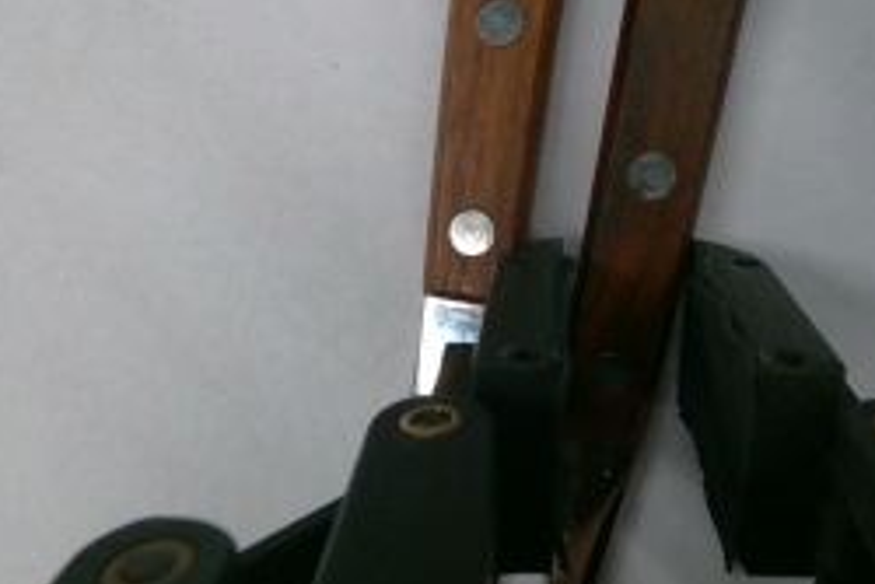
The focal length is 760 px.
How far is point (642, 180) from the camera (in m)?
0.085
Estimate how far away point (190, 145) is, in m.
0.109
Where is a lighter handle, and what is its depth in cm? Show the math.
Location: (509, 54)
Edge pixels: (446, 55), (550, 67)
Size in the image = √((550 - 446)² + (67 - 55)²) = 105 px
Physical size ≈ 1.4 cm
Depth = focal length × physical size / size in the image = 760 × 1.4 / 105 = 10.1 cm
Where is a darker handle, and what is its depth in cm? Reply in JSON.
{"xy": [684, 54], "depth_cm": 8.2}
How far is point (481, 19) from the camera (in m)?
0.101
